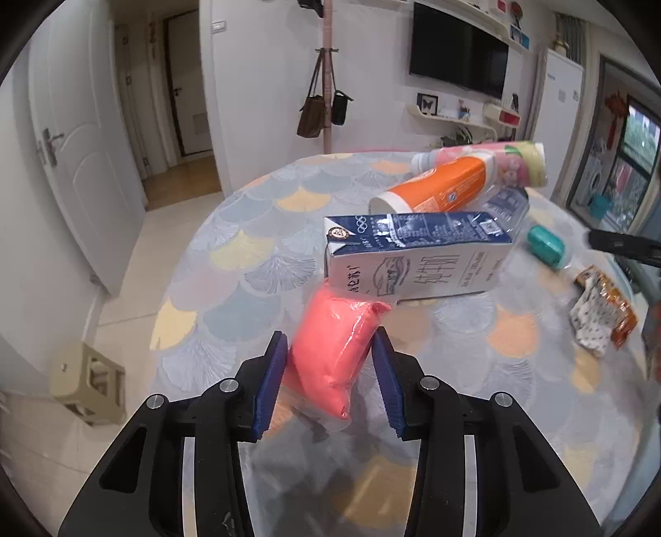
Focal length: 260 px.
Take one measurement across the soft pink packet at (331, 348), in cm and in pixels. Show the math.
Physical size ≈ 3.5 cm
Edge pixels: (295, 334), (363, 361)
Size in pixels = √((363 - 295)² + (361 - 334)²) = 73 px
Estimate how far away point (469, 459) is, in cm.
9.9
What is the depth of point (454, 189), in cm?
18.2
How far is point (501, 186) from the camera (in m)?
0.212
